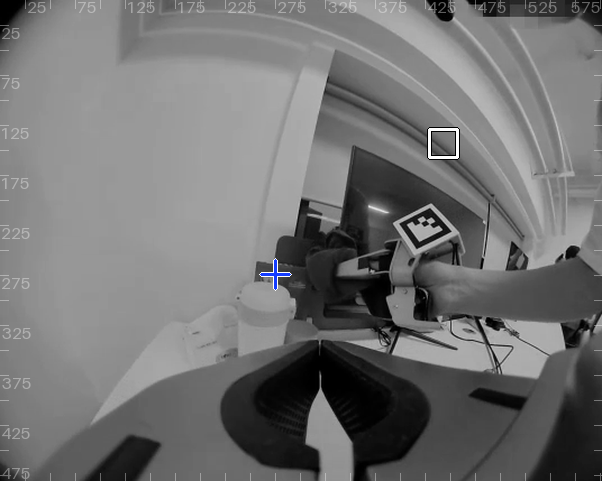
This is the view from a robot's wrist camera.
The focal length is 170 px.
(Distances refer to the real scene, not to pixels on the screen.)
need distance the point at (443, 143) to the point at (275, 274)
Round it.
Just about 130 cm.

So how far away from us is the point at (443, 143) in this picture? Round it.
82 cm or so.

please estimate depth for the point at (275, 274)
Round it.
That's 38 cm.

